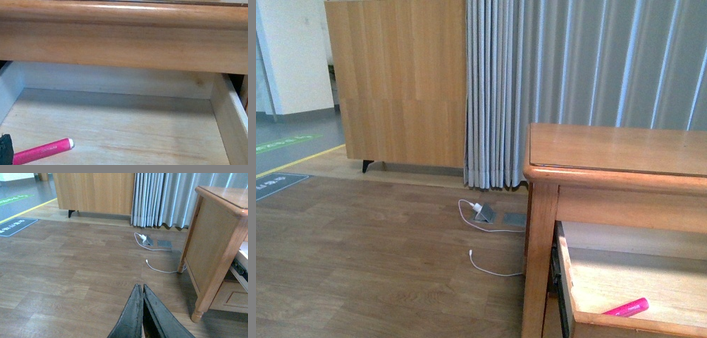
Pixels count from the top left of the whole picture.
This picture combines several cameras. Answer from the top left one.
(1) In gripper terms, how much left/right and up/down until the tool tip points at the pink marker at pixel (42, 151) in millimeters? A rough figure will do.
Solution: left 92; down 214
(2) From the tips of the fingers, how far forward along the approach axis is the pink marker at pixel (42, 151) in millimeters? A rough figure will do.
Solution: 213
